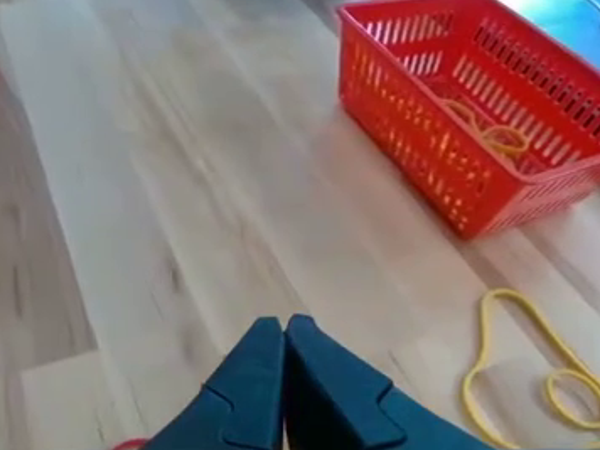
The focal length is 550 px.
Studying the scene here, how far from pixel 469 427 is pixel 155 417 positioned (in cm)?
12.1

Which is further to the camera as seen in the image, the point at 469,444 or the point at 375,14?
the point at 375,14

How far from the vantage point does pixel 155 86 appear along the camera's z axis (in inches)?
12.79

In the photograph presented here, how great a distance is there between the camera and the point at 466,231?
286 mm

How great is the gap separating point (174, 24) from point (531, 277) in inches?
10.90

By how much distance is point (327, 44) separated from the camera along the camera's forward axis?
39.8cm

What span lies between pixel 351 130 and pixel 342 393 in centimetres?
27.5

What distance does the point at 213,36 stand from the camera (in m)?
0.377

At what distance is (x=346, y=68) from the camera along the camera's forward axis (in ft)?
1.072

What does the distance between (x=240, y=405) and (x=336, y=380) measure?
0.016 metres

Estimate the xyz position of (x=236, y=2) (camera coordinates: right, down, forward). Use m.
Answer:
(-0.049, -0.167, 0.415)

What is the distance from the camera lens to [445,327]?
25.0 cm

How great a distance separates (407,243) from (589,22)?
9.458 ft

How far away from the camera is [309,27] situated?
0.410 meters

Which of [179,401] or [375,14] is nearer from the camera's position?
[179,401]

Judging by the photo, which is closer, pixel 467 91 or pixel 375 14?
pixel 375 14

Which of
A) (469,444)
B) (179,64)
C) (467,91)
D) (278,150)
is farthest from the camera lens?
(467,91)

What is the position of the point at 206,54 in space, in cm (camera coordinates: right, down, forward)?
(-6.2, -11.2, 36.0)

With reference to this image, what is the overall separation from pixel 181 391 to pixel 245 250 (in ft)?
0.252

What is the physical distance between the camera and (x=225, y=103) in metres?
0.328

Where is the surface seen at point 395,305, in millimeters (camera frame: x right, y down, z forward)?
(42, 37, 252)

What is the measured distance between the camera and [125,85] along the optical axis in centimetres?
32.0

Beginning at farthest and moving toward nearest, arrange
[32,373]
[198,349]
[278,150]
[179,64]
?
[179,64]
[278,150]
[198,349]
[32,373]
